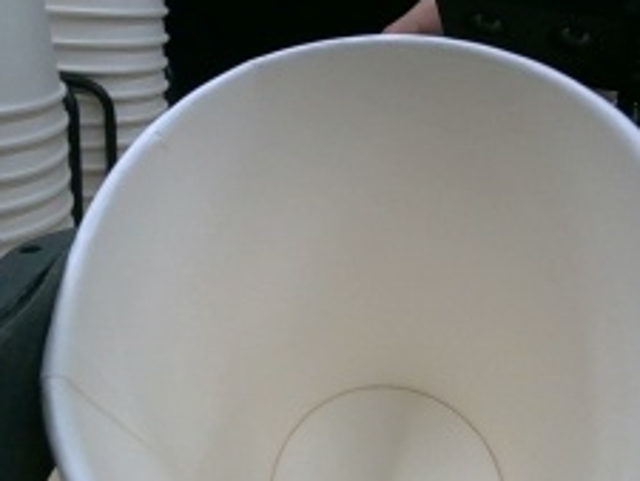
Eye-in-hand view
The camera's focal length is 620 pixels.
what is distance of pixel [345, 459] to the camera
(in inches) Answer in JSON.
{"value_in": 5.4}
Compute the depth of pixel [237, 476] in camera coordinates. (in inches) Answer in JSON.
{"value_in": 4.6}
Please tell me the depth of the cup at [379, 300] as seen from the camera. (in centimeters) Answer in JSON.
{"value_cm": 13.0}
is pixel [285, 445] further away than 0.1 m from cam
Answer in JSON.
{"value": true}
